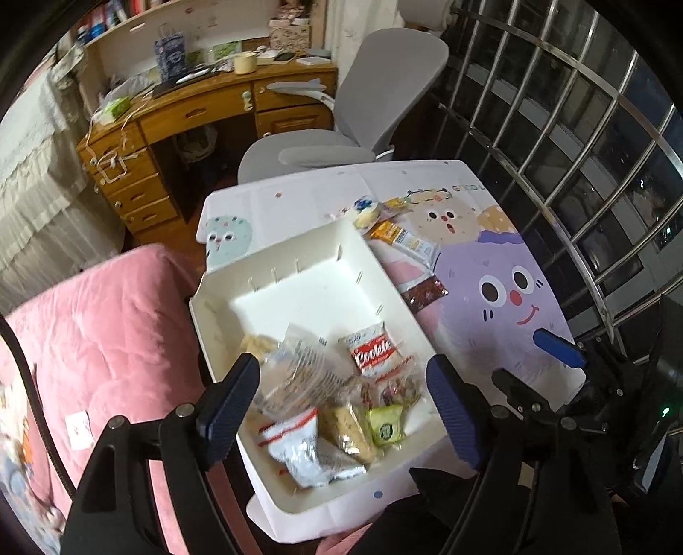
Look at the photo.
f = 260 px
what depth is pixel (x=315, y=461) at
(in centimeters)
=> 23.3 cm
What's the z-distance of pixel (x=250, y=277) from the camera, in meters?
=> 0.372 m
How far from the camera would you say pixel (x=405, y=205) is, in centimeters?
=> 49.2 cm
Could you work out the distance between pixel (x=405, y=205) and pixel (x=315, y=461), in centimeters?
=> 45.9 cm
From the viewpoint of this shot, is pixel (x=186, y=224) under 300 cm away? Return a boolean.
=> true
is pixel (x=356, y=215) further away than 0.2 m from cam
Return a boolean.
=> true
